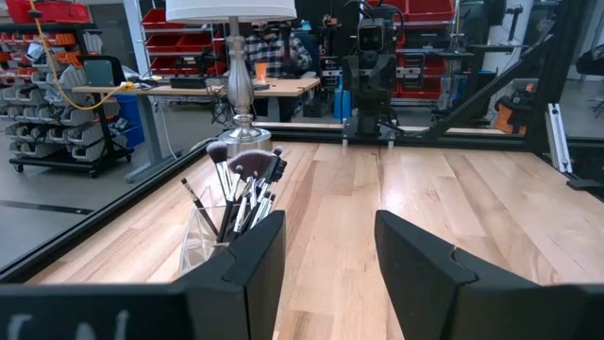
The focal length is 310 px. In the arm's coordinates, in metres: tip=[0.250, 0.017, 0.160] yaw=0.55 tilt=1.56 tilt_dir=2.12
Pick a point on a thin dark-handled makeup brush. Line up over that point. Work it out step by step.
Thin dark-handled makeup brush: at (217, 149)
Going straight down, the gripper lands: below the picture
Gap right in the picture ≈ -0.101 m
Gap up in the picture ≈ 0.213 m
Picture right, in the arm's axes = (cos(yaw), sin(yaw)) = (cos(0.55), sin(0.55)) = (0.853, 0.523)
Picture up, in the arm's axes = (-sin(yaw), cos(yaw)) = (-0.523, 0.853)
Move = gap right * picture right + gap up * picture up = -0.101 * (0.853, 0.523) + 0.213 * (-0.523, 0.853) = (-0.198, 0.129) m
New position = tip + move = (0.250, 0.017) + (-0.198, 0.129) = (0.052, 0.146) m
Length of the move = sqrt((-0.198)^2 + 0.129^2) = 0.236 m
Lined up already (within 0.02 m)? 0.236 >= 0.02, so no
